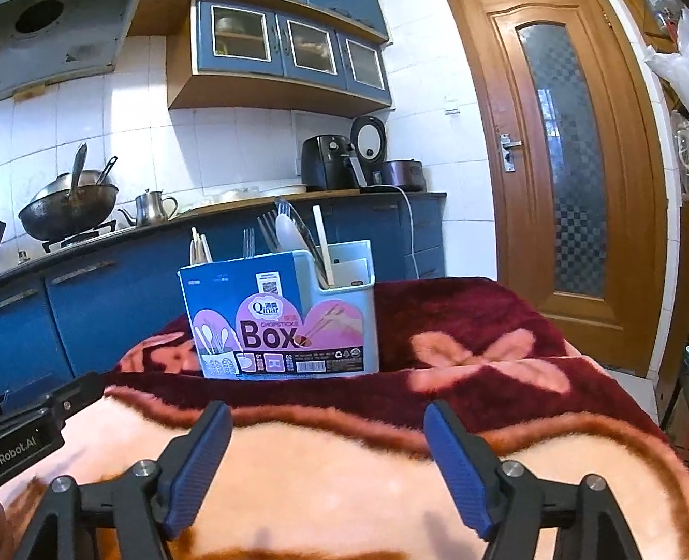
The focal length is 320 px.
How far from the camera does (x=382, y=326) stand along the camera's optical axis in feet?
1.245

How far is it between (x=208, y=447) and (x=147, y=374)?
0.982ft

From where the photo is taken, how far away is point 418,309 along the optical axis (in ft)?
1.393

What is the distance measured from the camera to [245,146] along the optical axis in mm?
1315

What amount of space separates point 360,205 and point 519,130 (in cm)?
85.3

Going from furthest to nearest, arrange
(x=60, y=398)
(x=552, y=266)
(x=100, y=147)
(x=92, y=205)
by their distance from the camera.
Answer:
1. (x=552, y=266)
2. (x=100, y=147)
3. (x=92, y=205)
4. (x=60, y=398)

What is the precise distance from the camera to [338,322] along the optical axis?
0.271 m

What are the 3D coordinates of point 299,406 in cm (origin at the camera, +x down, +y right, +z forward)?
(9.8, -3.4, 23.0)

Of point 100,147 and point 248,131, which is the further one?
point 248,131

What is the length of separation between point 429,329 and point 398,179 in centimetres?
122.6

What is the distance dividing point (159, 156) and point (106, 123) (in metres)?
0.281

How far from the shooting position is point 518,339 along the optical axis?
1.004ft

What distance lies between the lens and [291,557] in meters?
0.102

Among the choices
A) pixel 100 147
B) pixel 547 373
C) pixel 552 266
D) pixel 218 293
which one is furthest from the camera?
pixel 552 266

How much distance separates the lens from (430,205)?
1.486m

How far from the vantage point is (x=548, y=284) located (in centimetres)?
125.6

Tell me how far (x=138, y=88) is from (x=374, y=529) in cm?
148.8

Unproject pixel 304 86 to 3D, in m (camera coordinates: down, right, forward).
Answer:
(-0.847, -0.156, 1.183)

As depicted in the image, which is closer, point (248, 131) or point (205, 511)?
point (205, 511)

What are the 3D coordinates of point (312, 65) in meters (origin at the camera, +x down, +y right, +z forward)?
(-0.956, -0.121, 1.165)

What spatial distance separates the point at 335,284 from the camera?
32.6cm

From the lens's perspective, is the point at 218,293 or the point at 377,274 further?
the point at 377,274

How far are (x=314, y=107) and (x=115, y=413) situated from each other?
5.366ft
